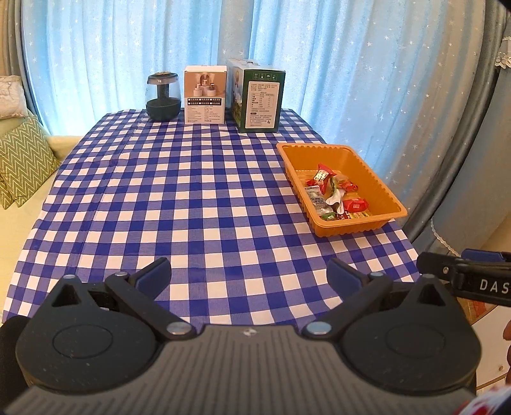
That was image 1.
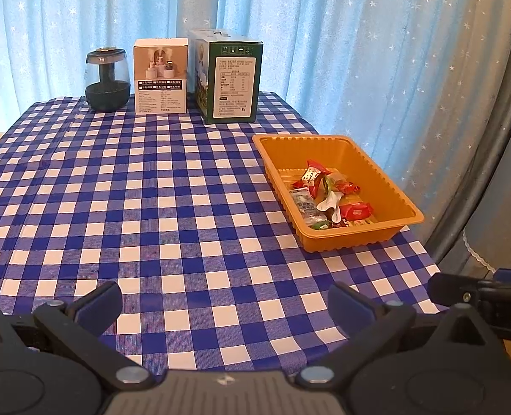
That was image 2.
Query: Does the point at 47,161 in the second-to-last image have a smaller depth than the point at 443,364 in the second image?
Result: No.
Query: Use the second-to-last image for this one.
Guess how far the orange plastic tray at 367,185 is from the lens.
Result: About 50.6 centimeters.
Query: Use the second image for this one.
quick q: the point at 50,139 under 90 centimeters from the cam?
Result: Yes.
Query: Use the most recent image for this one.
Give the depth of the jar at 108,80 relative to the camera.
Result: About 72.3 centimeters.
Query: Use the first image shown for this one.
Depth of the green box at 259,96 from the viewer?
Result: About 64.9 centimeters.
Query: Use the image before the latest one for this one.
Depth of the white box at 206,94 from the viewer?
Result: About 69.4 centimeters.
